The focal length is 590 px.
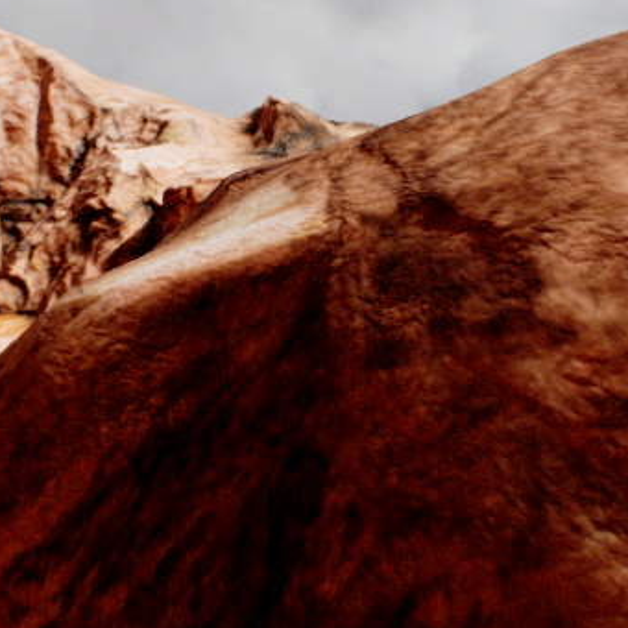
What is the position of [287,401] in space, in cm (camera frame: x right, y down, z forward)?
(-13, 40, 292)

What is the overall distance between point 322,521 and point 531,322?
1225 millimetres

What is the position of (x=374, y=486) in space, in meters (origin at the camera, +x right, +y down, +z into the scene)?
(0.24, 0.67, 2.49)

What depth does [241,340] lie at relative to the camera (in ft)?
10.7

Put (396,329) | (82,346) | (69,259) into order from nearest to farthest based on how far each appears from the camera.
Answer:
(396,329)
(82,346)
(69,259)

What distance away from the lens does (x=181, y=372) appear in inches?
135

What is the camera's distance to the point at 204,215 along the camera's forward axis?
4.70m

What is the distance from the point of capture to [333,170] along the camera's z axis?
11.9ft

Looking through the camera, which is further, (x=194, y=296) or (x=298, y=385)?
(x=194, y=296)

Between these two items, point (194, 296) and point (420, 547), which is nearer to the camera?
point (420, 547)

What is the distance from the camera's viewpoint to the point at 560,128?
2.99 meters

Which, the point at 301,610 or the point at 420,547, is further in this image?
the point at 301,610

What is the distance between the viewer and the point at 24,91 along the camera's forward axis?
37456 millimetres

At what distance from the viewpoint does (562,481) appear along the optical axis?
6.96 ft

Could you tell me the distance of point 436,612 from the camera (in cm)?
230

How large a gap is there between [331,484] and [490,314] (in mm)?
997

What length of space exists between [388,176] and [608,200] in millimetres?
1169

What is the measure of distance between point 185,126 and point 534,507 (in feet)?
119

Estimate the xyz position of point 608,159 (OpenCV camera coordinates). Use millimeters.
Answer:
(1354, -720, 2668)

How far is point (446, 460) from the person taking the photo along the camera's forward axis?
2.35m

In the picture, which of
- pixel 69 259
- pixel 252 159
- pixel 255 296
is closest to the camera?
pixel 255 296

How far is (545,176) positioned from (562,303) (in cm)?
71

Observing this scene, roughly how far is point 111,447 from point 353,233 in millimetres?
1894
